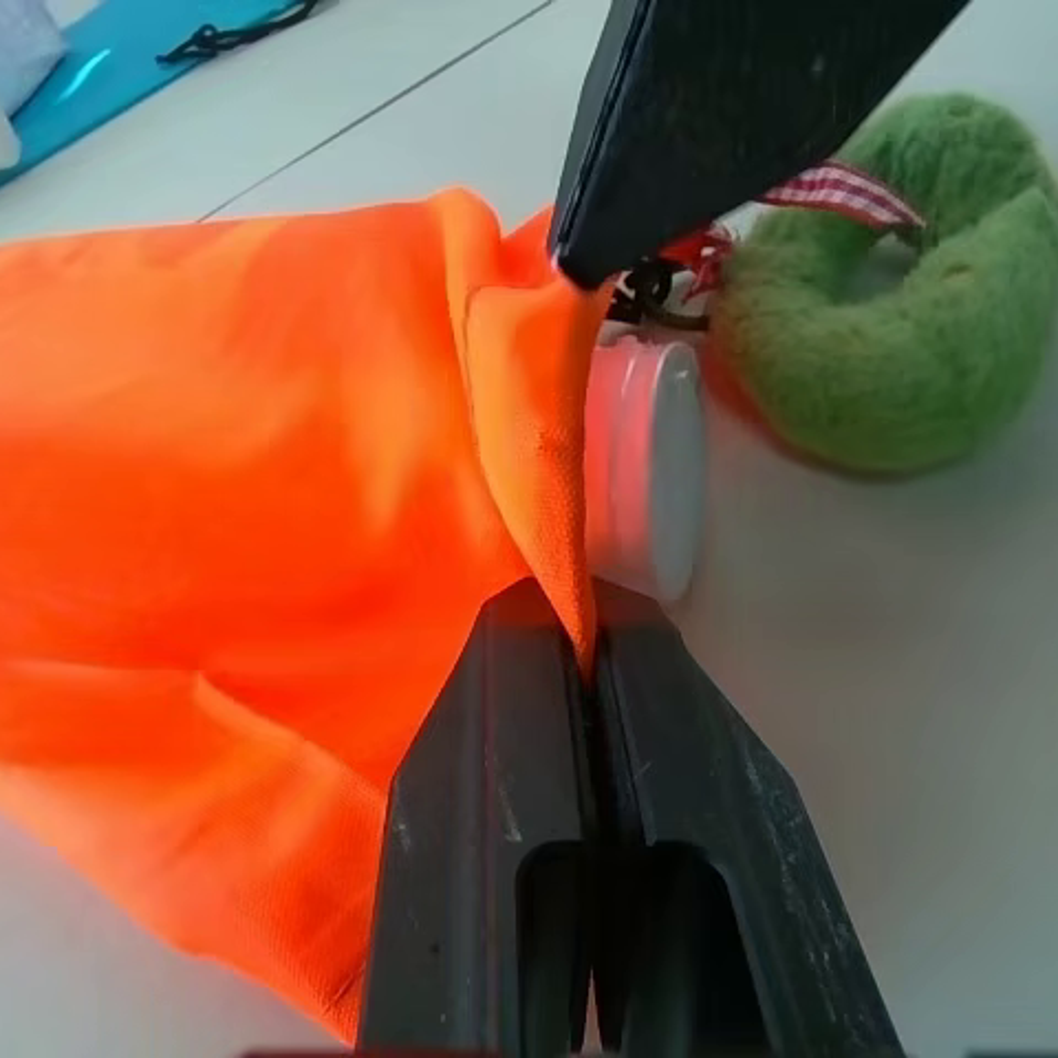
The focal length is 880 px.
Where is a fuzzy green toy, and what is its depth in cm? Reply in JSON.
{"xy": [900, 380], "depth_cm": 12.9}
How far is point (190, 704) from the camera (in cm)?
12.6
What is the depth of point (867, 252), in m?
0.159
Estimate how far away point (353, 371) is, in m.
0.133
